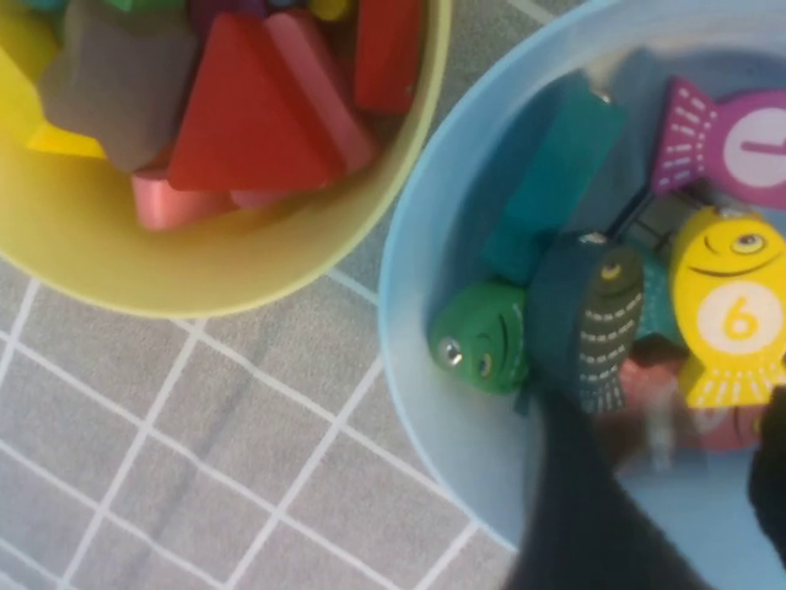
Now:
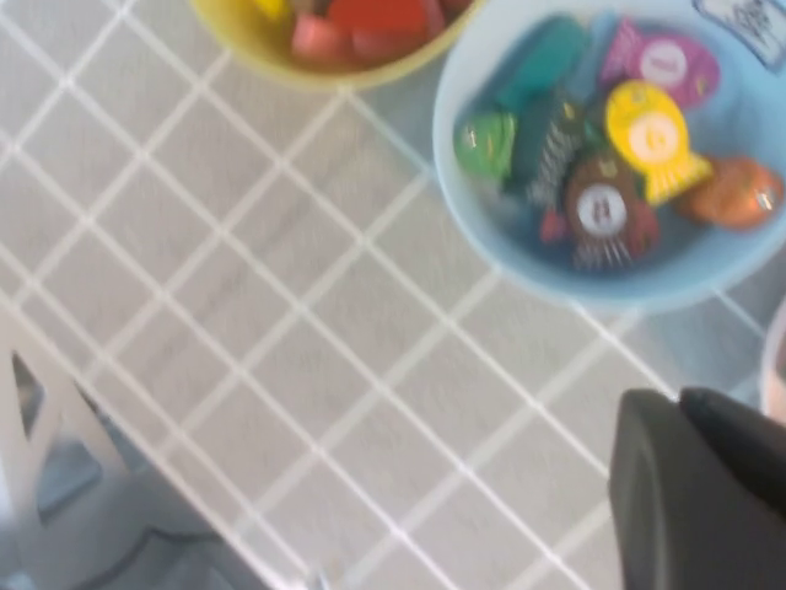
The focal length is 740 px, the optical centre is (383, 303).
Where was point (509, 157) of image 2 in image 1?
[521, 357]
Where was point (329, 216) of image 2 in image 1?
[281, 394]
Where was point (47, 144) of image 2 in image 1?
out of view
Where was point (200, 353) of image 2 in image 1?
[170, 566]
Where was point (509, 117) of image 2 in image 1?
[510, 302]
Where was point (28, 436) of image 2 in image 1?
out of view
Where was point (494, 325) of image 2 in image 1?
hidden
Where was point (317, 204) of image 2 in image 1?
[260, 380]
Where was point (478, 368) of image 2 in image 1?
hidden
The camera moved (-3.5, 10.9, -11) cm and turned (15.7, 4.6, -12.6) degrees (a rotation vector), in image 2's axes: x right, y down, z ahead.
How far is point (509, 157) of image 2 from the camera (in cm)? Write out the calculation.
Same point in image 1: (521, 357)
Lens distortion: small
With the camera's turn undone = (521, 357) rotated by (-15.7, -4.6, 12.6) degrees = (428, 592)
Disparity in y = 592 - 157 = 435 px
Pixels from centre = 592 - 303 = 289 px
Depth = (focal length * move down - pixels from centre * move ahead) / disparity = (740 * 10.9 - 289 * (-11)) / 435 = (8066 - (-3179)) / 435 = 11245 / 435 = 25.9 cm
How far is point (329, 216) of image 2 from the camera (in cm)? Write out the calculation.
Same point in image 1: (281, 394)
Lens distortion: small
With the camera's turn undone = (281, 394) rotated by (-15.7, -4.6, 12.6) degrees = (168, 580)
Disparity in y = 580 - 216 = 364 px
Pixels from centre = 580 - 303 = 277 px
Depth = (focal length * move down - pixels from centre * move ahead) / disparity = (740 * 10.9 - 277 * (-11)) / 364 = (8066 - (-3047)) / 364 = 11113 / 364 = 30.5 cm
